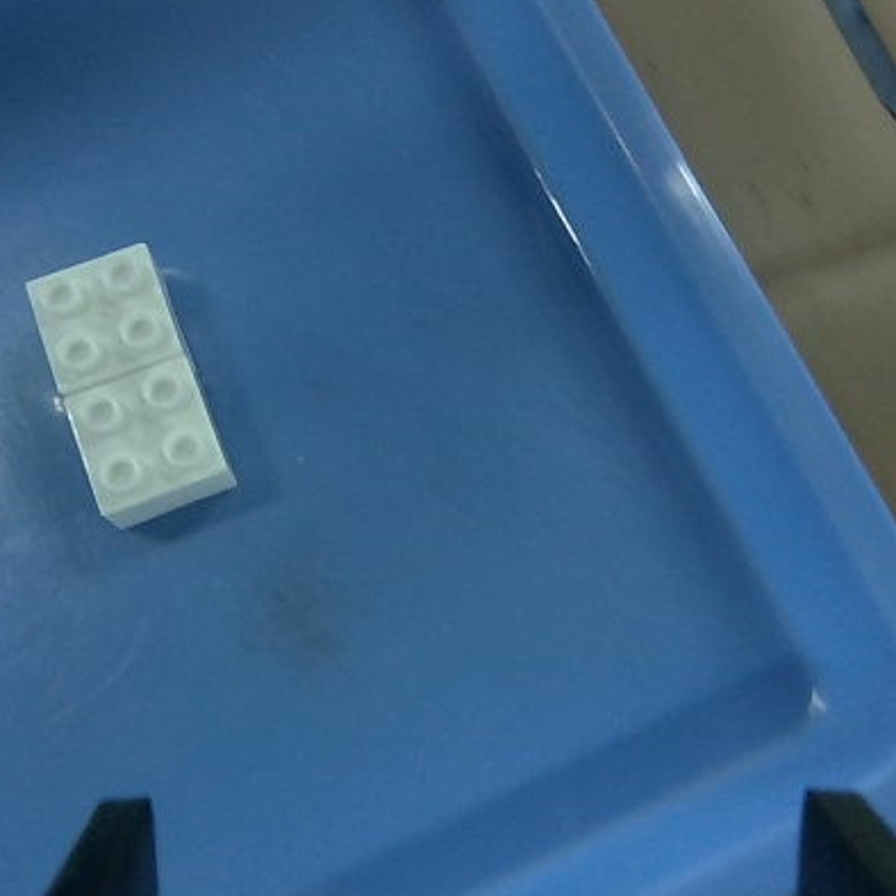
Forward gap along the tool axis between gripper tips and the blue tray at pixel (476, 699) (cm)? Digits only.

10.0

